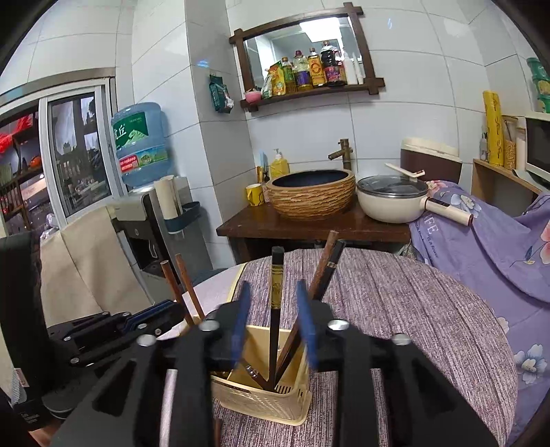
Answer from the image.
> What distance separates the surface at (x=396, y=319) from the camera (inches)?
12.7 in
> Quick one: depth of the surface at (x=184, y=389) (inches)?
1.7 in
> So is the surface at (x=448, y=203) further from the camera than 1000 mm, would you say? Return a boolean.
False
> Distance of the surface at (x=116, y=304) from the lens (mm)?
847 mm
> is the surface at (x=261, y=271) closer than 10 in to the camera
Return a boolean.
False
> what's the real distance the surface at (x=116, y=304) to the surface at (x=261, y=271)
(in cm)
91.8 cm
